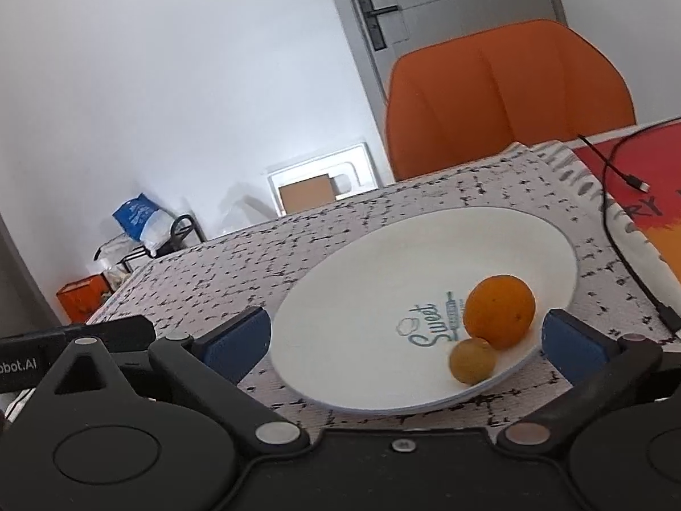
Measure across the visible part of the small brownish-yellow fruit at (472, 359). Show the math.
True size ~ 2.5 cm
Edge pixels: (451, 371), (494, 349)
Apparent size = sqrt((494 - 451)**2 + (371 - 349)**2) = 48 px
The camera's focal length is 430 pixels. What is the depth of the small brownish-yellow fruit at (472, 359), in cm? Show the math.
Distance = focal length * true size / apparent size = 430 * 2.5 / 48 = 22.4 cm
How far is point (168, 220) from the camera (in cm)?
187.5
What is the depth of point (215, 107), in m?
1.754
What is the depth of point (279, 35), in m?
1.633
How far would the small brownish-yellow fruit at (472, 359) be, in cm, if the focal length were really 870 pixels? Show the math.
Distance = focal length * true size / apparent size = 870 * 2.5 / 48 = 45.3 cm
